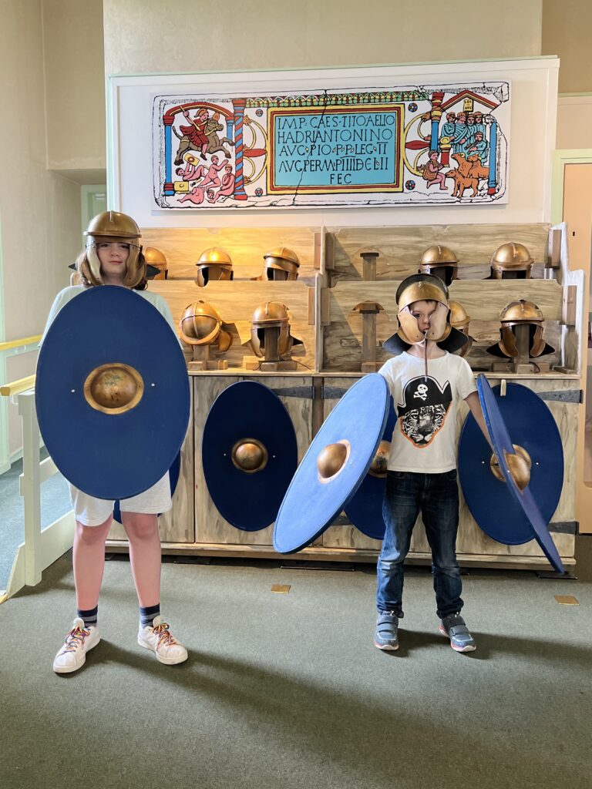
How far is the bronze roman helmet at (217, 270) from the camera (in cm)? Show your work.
Edge pixels: (206, 250), (206, 285)
True size ~ 17.8 cm
Size in pixels = 285 - 250 = 35 px
Focal length ~ 680 px
Distance from the camera = focal length * true size / size in pixels = 680 * 17.8 / 35 = 345.8 cm
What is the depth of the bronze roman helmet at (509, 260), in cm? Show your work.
Edge pixels: (491, 261), (533, 261)
True size ~ 20.3 cm
Size in pixels = 533 - 491 = 42 px
Distance from the camera = focal length * true size / size in pixels = 680 * 20.3 / 42 = 328.7 cm
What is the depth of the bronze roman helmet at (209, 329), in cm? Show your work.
Edge pixels: (180, 333), (233, 333)
True size ~ 25.0 cm
Size in pixels = 233 - 180 = 53 px
Distance from the camera = focal length * true size / size in pixels = 680 * 25.0 / 53 = 320.8 cm
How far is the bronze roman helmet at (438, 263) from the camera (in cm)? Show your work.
Edge pixels: (421, 257), (457, 275)
True size ~ 19.6 cm
Size in pixels = sqrt((457 - 421)**2 + (275 - 257)**2) = 40 px
Distance from the camera = focal length * true size / size in pixels = 680 * 19.6 / 40 = 333.2 cm
